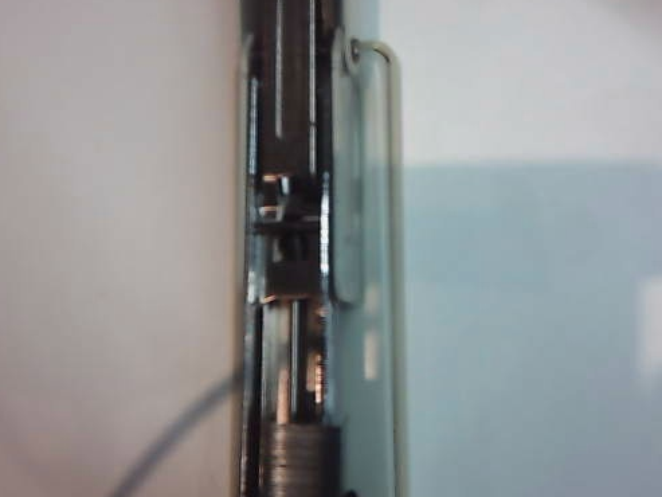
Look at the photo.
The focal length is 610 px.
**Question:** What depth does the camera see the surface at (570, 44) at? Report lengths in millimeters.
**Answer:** 134 millimeters

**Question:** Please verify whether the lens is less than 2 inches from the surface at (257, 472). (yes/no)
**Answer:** no

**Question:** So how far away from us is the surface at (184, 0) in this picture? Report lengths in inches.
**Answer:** 6.0 inches

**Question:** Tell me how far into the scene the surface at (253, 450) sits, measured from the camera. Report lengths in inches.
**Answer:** 4.3 inches

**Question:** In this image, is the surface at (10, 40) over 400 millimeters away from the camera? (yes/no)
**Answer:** no

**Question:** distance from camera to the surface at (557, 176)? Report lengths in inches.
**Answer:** 5.2 inches

